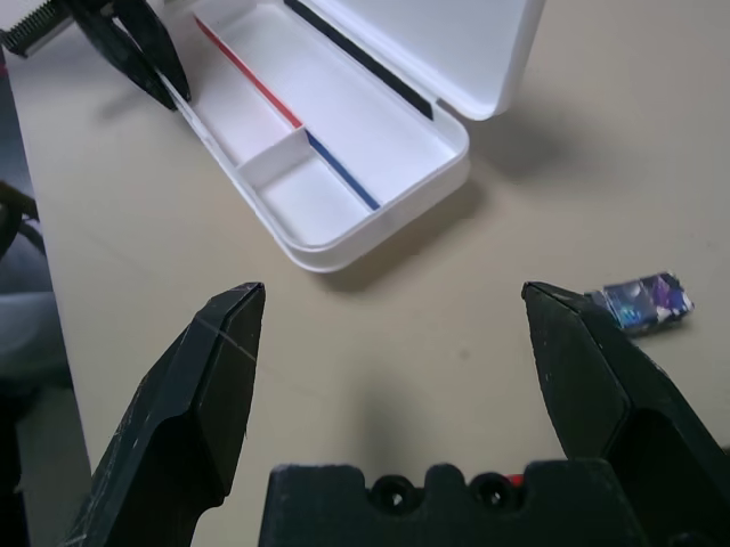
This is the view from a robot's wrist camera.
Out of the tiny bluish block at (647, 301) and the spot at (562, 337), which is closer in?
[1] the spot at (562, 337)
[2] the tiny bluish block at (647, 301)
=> [1]
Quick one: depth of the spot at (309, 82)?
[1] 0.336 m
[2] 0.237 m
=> [2]
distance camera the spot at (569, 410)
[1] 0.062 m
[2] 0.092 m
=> [2]
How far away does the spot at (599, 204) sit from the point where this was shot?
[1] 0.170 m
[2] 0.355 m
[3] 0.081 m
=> [1]
